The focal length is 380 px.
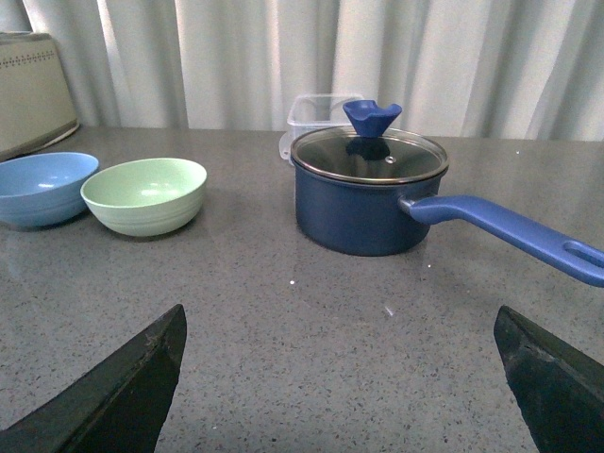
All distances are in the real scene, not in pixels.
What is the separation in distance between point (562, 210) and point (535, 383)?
49.7 cm

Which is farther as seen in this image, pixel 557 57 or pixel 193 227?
pixel 557 57

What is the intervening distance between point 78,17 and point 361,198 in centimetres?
71.4

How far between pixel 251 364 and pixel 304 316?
63 millimetres

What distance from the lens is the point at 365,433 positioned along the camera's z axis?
0.23 meters

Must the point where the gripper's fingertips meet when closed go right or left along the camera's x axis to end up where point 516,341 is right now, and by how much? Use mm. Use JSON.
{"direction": "right", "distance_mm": 44}

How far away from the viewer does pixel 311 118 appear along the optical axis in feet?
2.52

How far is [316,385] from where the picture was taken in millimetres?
258

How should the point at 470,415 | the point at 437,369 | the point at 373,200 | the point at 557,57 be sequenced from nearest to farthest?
the point at 470,415
the point at 437,369
the point at 373,200
the point at 557,57

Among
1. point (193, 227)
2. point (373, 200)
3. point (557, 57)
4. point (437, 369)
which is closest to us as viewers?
point (437, 369)

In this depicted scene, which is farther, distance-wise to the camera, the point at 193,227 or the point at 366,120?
the point at 193,227

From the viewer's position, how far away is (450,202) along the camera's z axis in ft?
0.99

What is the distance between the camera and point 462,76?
2.291ft

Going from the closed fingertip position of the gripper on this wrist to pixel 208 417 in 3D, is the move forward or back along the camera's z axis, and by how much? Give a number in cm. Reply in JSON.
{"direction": "forward", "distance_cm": 13.8}

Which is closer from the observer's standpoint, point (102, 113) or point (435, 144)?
point (435, 144)

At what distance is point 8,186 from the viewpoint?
18.19 inches

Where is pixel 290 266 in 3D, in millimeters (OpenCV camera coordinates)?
(-12, 35, 376)

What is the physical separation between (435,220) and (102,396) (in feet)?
0.97

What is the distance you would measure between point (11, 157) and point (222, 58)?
406mm

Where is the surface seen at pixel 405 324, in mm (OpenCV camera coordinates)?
(85, 77, 309)

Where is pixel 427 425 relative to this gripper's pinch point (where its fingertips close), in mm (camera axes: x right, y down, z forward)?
(70, 99, 133)

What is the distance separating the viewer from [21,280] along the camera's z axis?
355mm

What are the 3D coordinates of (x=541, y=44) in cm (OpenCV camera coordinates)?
(43.0, -33.6, 67.0)

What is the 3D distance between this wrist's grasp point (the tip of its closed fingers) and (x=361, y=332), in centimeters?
21.2

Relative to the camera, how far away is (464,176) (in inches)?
22.85

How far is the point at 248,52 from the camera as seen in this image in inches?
28.87

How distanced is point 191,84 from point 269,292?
1.871ft
